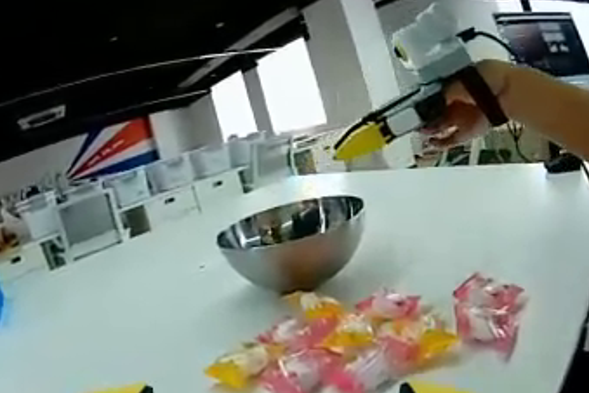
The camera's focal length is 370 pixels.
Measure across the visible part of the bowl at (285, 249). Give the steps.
True size: about 15.9 cm
Edge pixels: (230, 262), (362, 232)
Size in the image = sqrt((362 - 230)^2 + (262 - 232)^2) = 135 px
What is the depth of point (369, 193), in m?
0.896
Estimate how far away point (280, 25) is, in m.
4.795
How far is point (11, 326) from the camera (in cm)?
59.1
